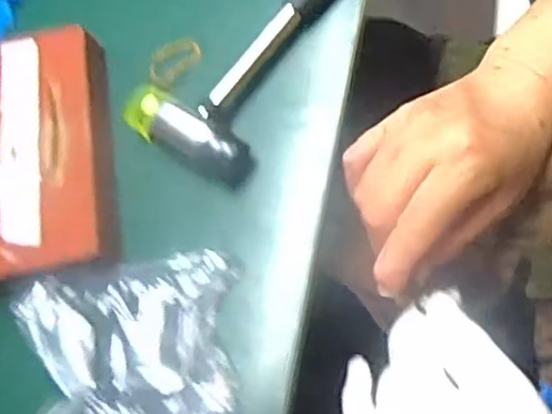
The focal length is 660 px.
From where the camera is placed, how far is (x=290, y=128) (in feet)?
1.313

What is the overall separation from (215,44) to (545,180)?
0.720 ft

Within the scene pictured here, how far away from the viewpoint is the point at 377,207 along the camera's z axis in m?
0.345

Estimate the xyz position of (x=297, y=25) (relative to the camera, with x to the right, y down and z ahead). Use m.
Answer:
(0.014, -0.112, 0.403)

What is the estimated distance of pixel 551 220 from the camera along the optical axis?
362mm

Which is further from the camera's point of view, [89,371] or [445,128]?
[89,371]

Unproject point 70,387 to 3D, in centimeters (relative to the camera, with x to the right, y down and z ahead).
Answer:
(-10.3, 9.2, 37.9)

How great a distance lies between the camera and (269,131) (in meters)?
0.400

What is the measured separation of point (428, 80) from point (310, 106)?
0.325m

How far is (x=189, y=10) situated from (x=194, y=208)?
133mm

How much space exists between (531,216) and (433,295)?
3.42 inches

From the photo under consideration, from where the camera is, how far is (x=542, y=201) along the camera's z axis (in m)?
0.370

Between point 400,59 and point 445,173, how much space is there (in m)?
0.396

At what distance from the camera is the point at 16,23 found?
0.455 m

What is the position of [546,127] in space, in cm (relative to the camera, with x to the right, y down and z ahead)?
(14.8, -4.3, 34.2)

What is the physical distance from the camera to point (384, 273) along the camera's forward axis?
33.3cm

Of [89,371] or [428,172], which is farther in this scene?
[89,371]

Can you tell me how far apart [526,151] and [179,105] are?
0.198 meters

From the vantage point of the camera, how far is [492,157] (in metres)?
0.320

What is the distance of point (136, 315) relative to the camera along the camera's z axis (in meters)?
0.385
